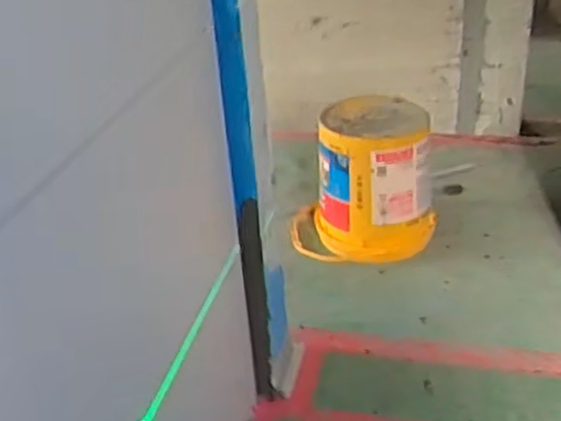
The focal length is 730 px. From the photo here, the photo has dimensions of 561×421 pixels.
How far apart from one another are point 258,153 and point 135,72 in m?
0.349

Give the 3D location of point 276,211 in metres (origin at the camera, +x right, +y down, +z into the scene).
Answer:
(-0.008, 0.003, 1.339)

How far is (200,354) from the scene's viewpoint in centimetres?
132.1

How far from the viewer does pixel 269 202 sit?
1297 millimetres

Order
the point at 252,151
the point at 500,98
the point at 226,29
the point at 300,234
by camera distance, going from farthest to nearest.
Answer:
the point at 500,98, the point at 300,234, the point at 252,151, the point at 226,29

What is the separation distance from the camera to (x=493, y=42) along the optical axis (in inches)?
88.18

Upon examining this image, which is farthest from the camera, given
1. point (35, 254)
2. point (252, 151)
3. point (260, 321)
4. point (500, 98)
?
point (500, 98)

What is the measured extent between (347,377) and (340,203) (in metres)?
0.422

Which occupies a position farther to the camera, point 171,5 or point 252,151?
point 252,151

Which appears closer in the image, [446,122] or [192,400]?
[192,400]

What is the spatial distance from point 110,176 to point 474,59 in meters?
1.684

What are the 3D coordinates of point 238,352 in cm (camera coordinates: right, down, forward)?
(-7.9, 26.7, 137.3)

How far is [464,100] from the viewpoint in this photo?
7.823 feet

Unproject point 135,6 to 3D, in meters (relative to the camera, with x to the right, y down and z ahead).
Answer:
(-0.188, -0.265, 0.946)

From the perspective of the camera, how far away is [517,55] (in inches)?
87.56

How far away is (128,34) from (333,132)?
869 mm

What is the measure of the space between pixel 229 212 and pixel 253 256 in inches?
5.31

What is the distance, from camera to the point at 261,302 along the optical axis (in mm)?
1370

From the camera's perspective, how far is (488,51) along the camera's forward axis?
226.9 centimetres

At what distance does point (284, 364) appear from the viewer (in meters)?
1.583

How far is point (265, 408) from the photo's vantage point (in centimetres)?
137.2

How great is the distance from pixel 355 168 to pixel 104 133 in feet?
2.945
